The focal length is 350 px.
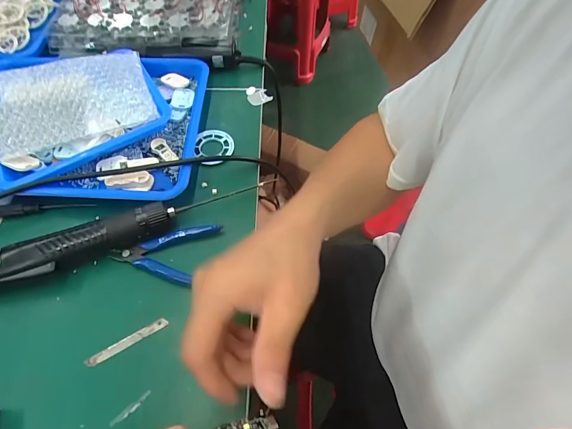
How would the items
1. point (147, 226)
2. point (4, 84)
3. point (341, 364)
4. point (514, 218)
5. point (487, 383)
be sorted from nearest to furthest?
point (514, 218) → point (487, 383) → point (147, 226) → point (4, 84) → point (341, 364)

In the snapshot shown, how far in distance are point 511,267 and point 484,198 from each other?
1.84 inches

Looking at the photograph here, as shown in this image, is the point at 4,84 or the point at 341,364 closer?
the point at 4,84

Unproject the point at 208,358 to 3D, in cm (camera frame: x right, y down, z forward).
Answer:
(-5.3, 9.6, 22.8)

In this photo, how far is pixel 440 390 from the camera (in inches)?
12.93

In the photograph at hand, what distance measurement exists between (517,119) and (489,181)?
4.0 cm

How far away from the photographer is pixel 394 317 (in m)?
0.378

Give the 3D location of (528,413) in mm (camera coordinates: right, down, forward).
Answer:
(151, 126, 237)

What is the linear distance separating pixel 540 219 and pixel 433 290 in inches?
4.39

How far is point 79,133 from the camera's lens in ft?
1.322

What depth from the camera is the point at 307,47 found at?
142.3 cm

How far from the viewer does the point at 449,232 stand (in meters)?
0.280

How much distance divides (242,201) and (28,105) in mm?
295

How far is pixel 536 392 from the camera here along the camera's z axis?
0.231 metres

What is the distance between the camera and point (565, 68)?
0.210m

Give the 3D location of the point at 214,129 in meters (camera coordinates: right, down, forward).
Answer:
(-0.098, -0.113, 0.461)

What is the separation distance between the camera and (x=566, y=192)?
0.205 metres

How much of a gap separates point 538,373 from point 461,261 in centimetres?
8.0

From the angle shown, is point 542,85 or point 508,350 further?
point 508,350

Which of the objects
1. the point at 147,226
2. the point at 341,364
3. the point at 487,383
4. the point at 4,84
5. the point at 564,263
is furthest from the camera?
the point at 341,364

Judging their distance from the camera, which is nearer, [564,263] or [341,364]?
[564,263]

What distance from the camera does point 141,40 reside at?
0.539 m

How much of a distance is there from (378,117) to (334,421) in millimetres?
423
